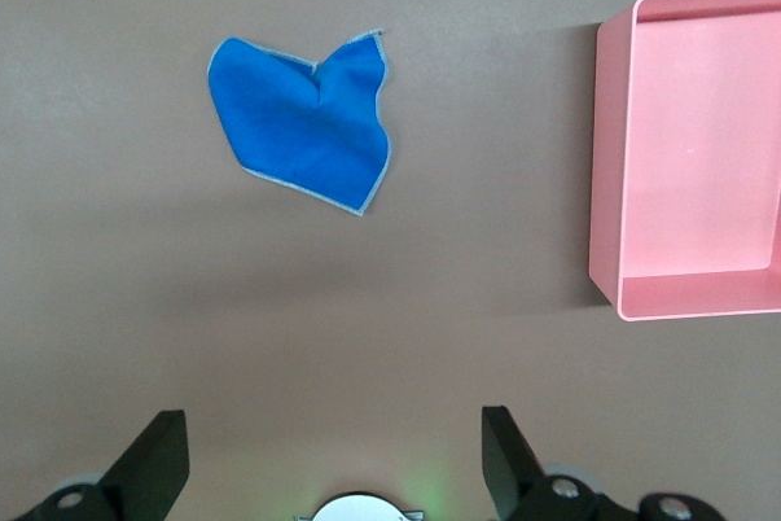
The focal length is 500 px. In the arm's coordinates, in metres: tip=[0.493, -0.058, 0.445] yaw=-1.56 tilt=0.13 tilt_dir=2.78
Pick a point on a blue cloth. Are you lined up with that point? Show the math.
Blue cloth: pixel (302, 123)
Spot straight below the gripper: (375, 192)
Offset right in the picture ≈ -0.079 m
Offset up in the picture ≈ 0.082 m
Picture right, in the arm's axes = (cos(yaw), sin(yaw)) = (cos(-1.56), sin(-1.56)) = (0.011, -1.000)
Picture up, in the arm's axes = (-sin(yaw), cos(yaw)) = (1.000, 0.011)
Move = offset right · picture right + offset up · picture up = -0.079 · (0.011, -1.000) + 0.082 · (1.000, 0.011) = (0.081, 0.080) m
Goal = tip + move = (0.493, -0.058) + (0.081, 0.080) = (0.574, 0.022) m
Length of the move = √(0.081² + 0.080²) = 0.114 m
Lined up (within 0.02 m)? 0.114 ≥ 0.02, so no
